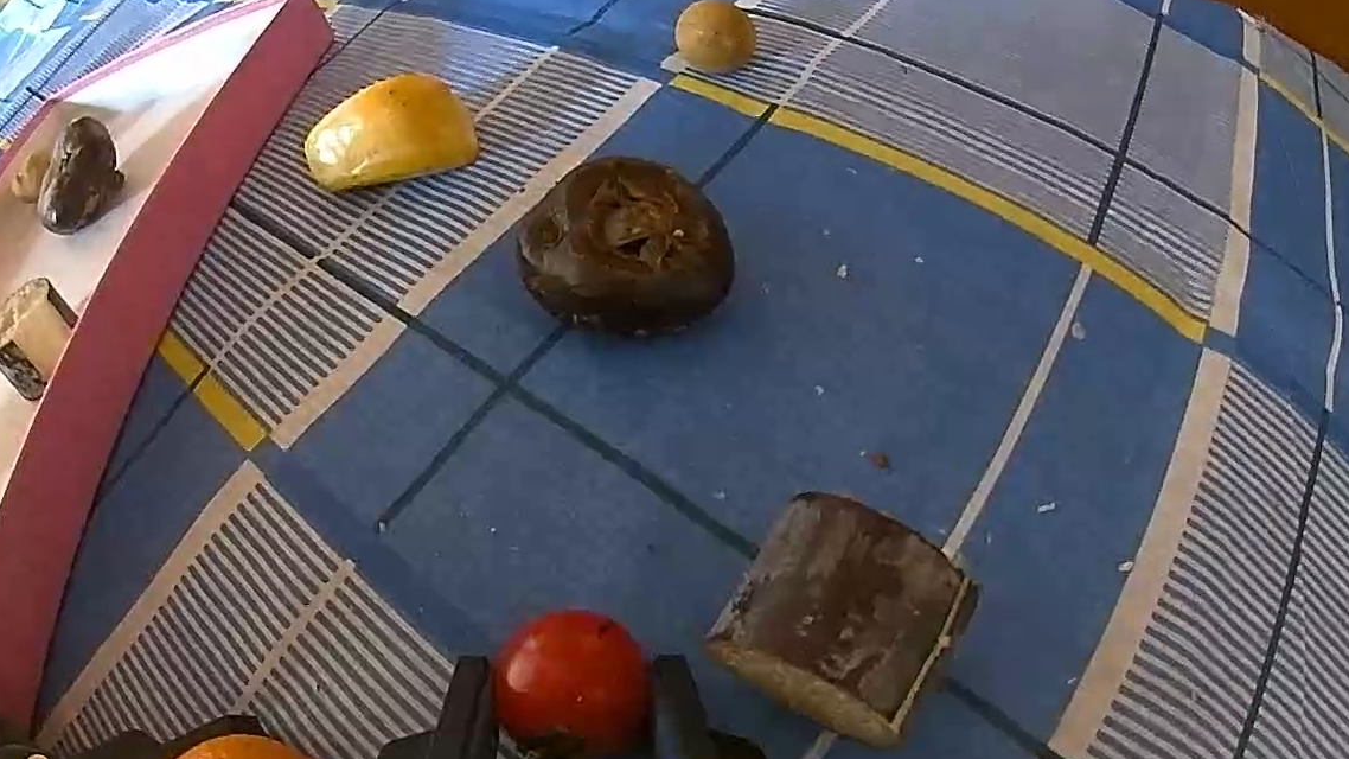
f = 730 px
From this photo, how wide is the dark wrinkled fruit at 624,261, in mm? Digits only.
46
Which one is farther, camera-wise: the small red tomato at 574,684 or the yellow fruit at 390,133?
yellow fruit
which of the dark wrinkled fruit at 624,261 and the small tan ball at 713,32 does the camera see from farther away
small tan ball
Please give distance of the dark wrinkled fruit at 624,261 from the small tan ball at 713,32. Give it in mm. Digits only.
97
